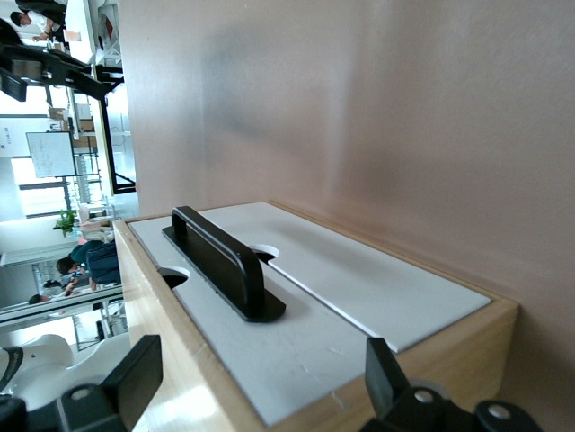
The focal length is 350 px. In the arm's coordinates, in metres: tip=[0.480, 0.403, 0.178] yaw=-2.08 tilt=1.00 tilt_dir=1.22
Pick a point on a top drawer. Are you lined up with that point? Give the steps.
Top drawer: pixel (270, 346)
Where the gripper would land if lowered vertically: (467, 263)
Offset right in the picture ≈ -0.015 m
Offset up in the picture ≈ -0.015 m
Picture right, in the arm's axes = (cos(yaw), sin(yaw)) = (cos(-2.08), sin(-2.08)) = (-0.487, -0.873)
Picture up, in the arm's axes = (-sin(yaw), cos(yaw)) = (0.873, -0.487)
Move = offset right × picture right + offset up × picture up = -0.015 × (-0.487, -0.873) + (-0.015) × (0.873, -0.487) = (-0.006, 0.020) m
Goal = tip + move = (0.480, 0.403) + (-0.006, 0.020) = (0.474, 0.423) m
Distance to move = √((-0.006)² + 0.020²) = 0.021 m
Lined up (within 0.02 m)? 0.021 ≥ 0.02, so no
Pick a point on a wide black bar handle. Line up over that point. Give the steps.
Wide black bar handle: pixel (219, 262)
Where the gripper would land if lowered vertically: (467, 263)
Offset right in the picture ≈ -0.125 m
Offset up in the picture ≈ -0.007 m
Picture right, in the arm's axes = (cos(yaw), sin(yaw)) = (cos(-2.08), sin(-2.08)) = (-0.487, -0.873)
Picture up, in the arm's axes = (-sin(yaw), cos(yaw)) = (0.873, -0.487)
Move = offset right × picture right + offset up × picture up = -0.125 × (-0.487, -0.873) + (-0.007) × (0.873, -0.487) = (0.055, 0.113) m
Goal = tip + move = (0.480, 0.403) + (0.055, 0.113) = (0.535, 0.516) m
Distance to move = √(0.055² + 0.113²) = 0.126 m
Lined up already (within 0.02 m)? 0.126 ≥ 0.02, so no
